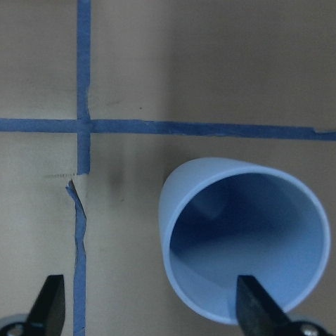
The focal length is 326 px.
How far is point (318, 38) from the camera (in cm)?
23.9
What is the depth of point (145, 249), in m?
0.267
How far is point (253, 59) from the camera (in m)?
0.241
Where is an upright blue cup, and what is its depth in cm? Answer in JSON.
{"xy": [245, 233], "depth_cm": 22.7}
